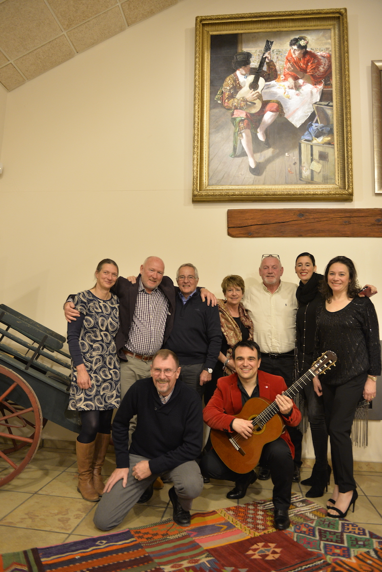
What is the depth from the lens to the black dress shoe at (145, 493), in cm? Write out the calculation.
Edges: (153, 483), (138, 504)
Physical span parallel to the image plane ≈ 16.2 cm
Apparent span = √((153 - 138)² + (504 - 483)²) = 26 px
Focal length ≈ 400 px
Depth = focal length × physical span / apparent span = 400 × 16.2 / 26 = 249.2 cm
